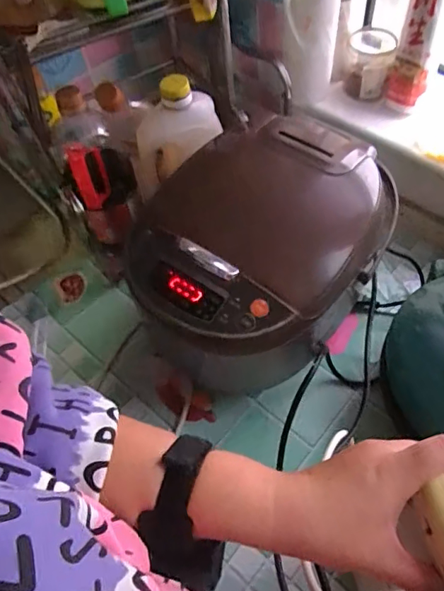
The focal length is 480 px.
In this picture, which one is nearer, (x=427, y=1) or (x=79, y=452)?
(x=79, y=452)

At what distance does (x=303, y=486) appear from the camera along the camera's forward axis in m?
0.320

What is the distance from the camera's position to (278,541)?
312 millimetres

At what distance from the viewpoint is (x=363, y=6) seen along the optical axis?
778 mm

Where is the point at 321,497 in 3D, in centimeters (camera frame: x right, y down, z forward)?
(6.4, 12.9, 31.2)

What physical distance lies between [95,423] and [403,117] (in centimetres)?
70.3

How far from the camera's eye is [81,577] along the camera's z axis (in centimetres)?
20.4

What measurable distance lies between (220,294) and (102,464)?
0.762 ft

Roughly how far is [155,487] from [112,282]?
526 millimetres

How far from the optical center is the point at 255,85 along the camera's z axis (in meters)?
0.875

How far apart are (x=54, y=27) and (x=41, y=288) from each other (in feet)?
1.370

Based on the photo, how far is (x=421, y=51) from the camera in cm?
69.5

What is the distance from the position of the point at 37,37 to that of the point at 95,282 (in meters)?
0.382

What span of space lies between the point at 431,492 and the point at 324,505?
68 millimetres

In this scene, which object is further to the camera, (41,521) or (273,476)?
(273,476)

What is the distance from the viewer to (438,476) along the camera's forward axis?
0.303 metres

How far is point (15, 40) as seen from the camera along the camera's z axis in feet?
1.760

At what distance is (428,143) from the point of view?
79.7 centimetres

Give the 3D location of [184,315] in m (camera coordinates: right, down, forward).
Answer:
(-0.039, 0.021, 0.514)

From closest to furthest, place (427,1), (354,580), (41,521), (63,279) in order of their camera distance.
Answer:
1. (41,521)
2. (354,580)
3. (427,1)
4. (63,279)

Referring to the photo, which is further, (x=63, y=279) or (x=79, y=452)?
(x=63, y=279)

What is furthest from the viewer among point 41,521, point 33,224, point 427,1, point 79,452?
point 33,224

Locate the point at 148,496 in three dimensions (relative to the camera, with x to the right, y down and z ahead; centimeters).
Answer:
(-4.6, 12.8, 32.2)
